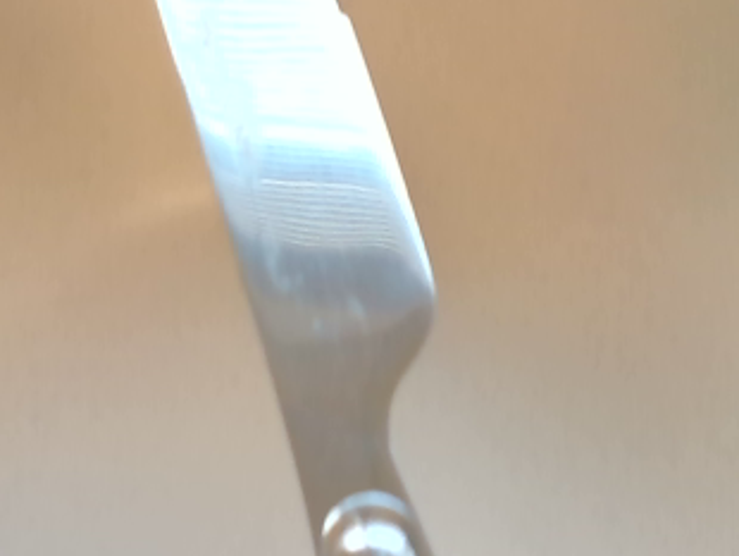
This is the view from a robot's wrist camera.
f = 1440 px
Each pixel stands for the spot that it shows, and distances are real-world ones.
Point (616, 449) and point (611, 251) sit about 30 mm from each other.
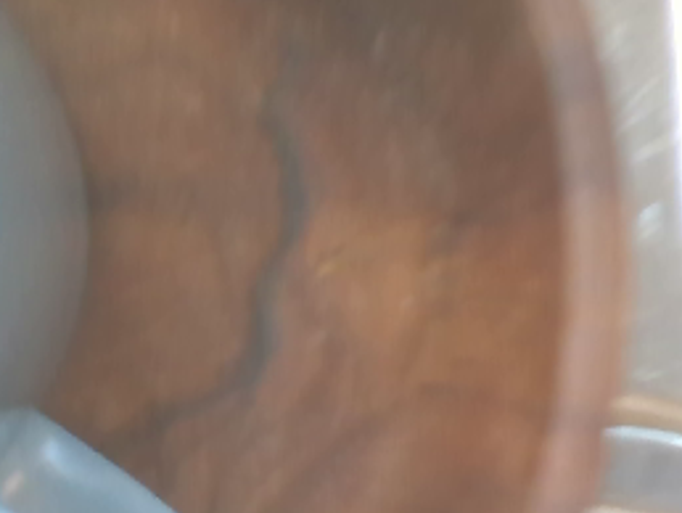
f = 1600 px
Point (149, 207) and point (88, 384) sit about 24 mm from each other.
